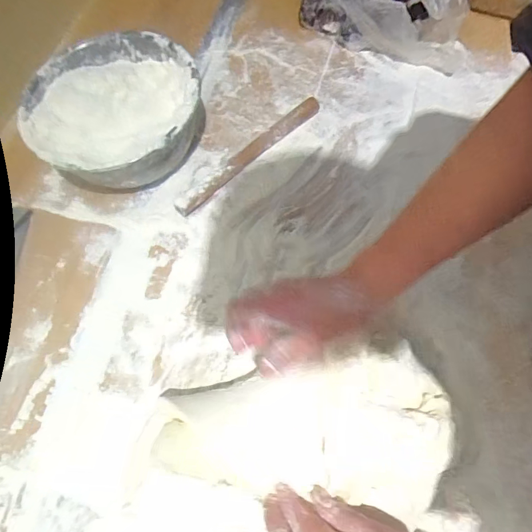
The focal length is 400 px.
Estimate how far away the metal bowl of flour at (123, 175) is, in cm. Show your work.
Edges: (17, 110), (204, 109)
Real size ≈ 23.8 cm
Size in pixels = √((204 - 17)² + (110 - 109)²) = 187 px
Depth = focal length × real size / size in pixels = 400 × 23.8 / 187 = 50.9 cm
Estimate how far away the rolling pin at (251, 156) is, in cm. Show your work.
Edges: (179, 211), (317, 100)
Real size ≈ 23.5 cm
Size in pixels = √((317 - 179)² + (211 - 100)²) = 177 px
Depth = focal length × real size / size in pixels = 400 × 23.5 / 177 = 53.1 cm
